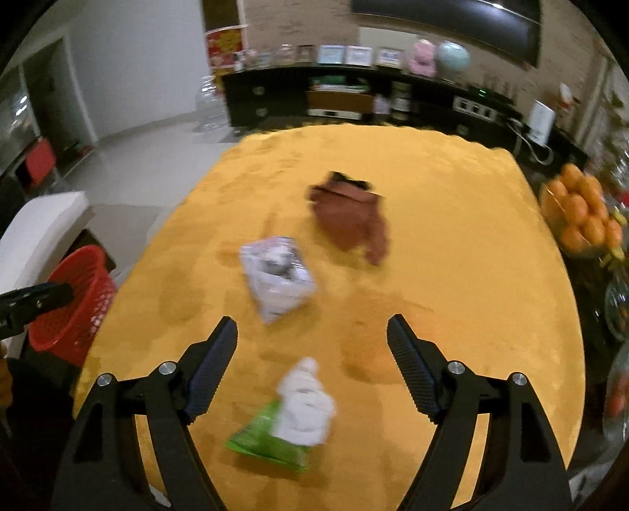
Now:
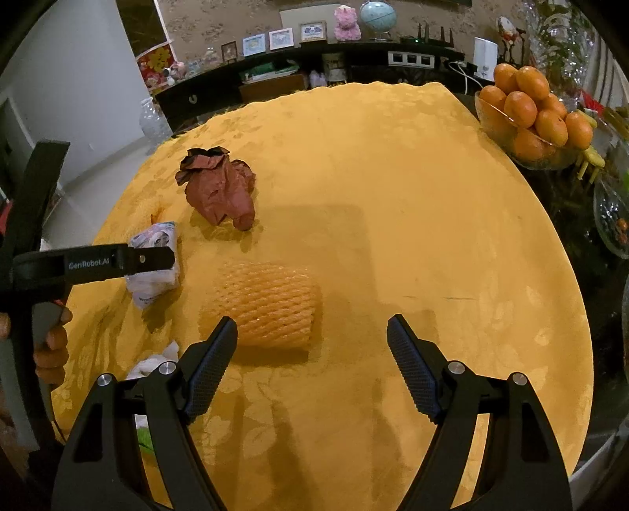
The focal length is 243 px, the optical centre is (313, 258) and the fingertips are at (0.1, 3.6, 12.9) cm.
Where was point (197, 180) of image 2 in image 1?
[334, 204]
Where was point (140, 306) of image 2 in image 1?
[266, 316]
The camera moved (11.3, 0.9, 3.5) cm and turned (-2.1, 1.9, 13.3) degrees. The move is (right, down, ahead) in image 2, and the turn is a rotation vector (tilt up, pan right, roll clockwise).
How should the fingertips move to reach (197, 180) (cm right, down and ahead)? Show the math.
Same point in image 1: (334, 204)
Lens distortion: too large to triangulate
Estimated depth ≈ 20.1 cm
Right of the camera ≈ -10.8 cm
Down from the camera ≈ -7.3 cm
From the fingertips = (right, down, depth) - fingertips = (-10.8, -7.3, 20.1) - (0.1, 3.6, 12.9) = (-10.9, -10.9, 7.2) cm
Is that point where the fingertips would close? no
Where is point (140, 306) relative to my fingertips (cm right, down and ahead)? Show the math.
Same point in image 1: (266, 316)
Lens distortion: too large to triangulate
Estimated depth ≈ 16.5 cm
Right of the camera ≈ -14.7 cm
Down from the camera ≈ 4.0 cm
From the fingertips = (right, down, depth) - fingertips = (-14.7, 4.0, 16.5) - (0.1, 3.6, 12.9) = (-14.8, 0.4, 3.6) cm
Is that point where the fingertips would close? no
